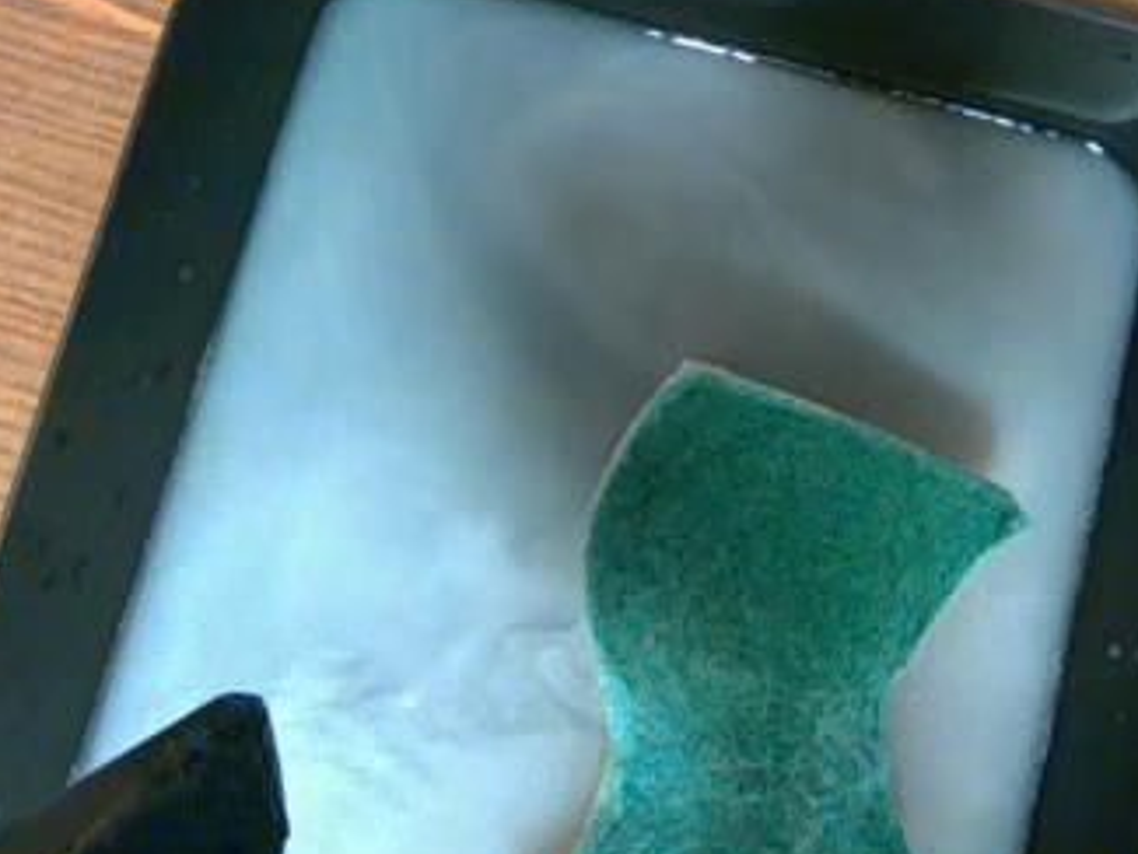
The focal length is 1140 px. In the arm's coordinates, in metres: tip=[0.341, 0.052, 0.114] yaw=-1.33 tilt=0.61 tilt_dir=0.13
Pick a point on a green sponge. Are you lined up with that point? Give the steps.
Green sponge: at (786, 544)
Spot straight below the gripper: (671, 649)
Error right in the image ≈ 0.019 m
Error up in the image ≈ 0.017 m
Image right, in the arm's axes = (cos(yaw), sin(yaw)) = (cos(-1.33), sin(-1.33)) = (0.238, -0.971)
Image up, in the arm's axes = (-sin(yaw), cos(yaw)) = (0.971, 0.238)
Move = error right * image right + error up * image up = 0.019 * (0.238, -0.971) + 0.017 * (0.971, 0.238) = (0.021, -0.014) m
Goal = tip + move = (0.341, 0.052) + (0.021, -0.014) = (0.362, 0.038) m
Distance to move = sqrt(0.021^2 + (-0.014)^2) = 0.025 m
Lined up (within 0.02 m)? 0.025 >= 0.02, so no
